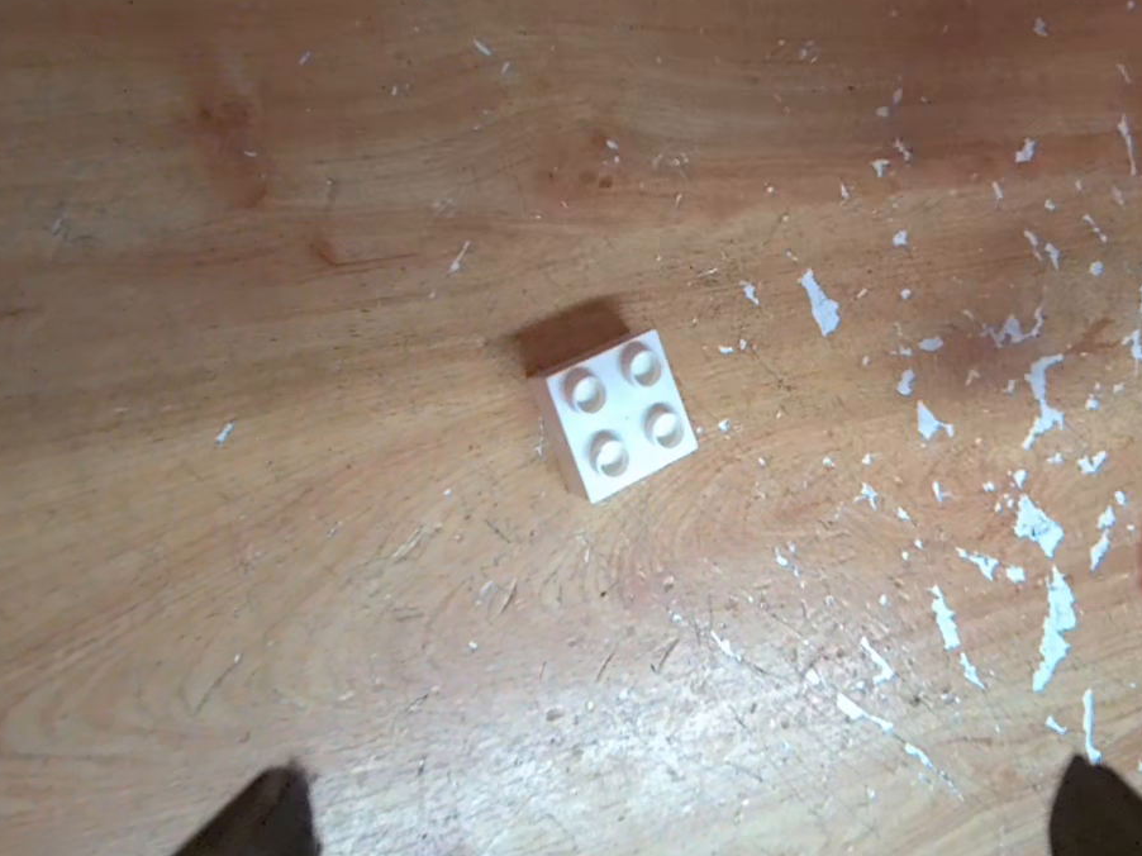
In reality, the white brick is 34 millimeters wide.
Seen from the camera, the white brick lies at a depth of 215 millimeters.
